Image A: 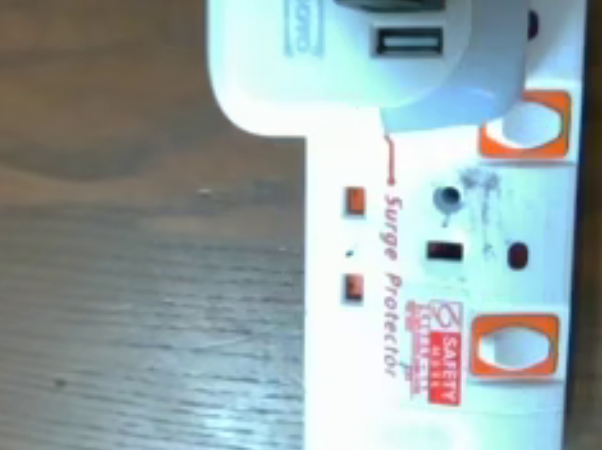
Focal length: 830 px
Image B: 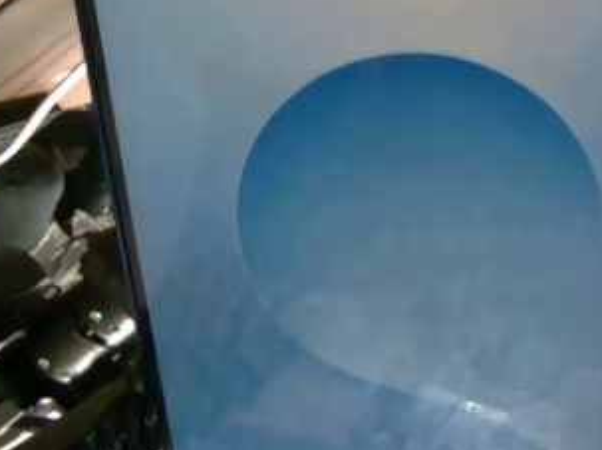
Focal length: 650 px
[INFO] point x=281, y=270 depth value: 81 mm
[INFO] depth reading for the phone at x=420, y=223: 75 mm
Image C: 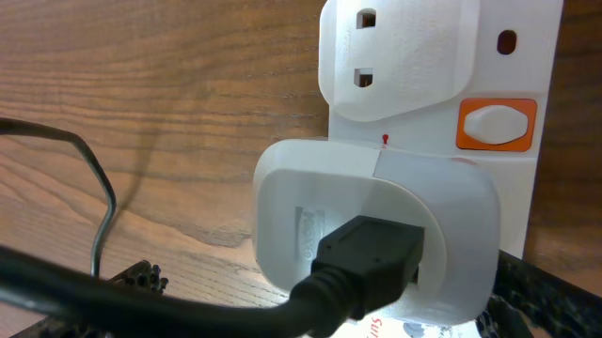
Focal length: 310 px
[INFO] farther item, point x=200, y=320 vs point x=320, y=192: point x=320, y=192
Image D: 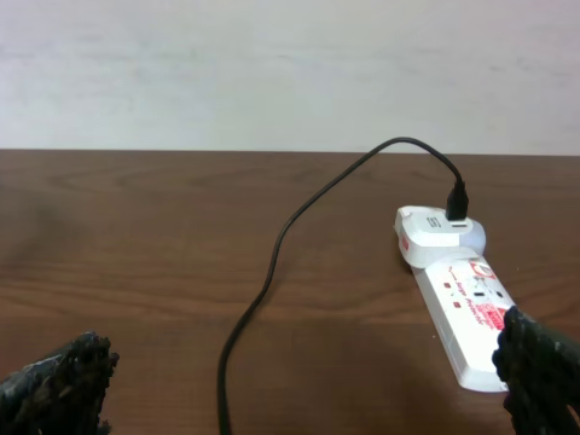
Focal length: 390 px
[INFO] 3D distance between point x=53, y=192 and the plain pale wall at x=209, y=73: 265 mm
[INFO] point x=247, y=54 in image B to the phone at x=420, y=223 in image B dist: 27 mm
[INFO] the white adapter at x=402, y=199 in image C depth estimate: 69 mm
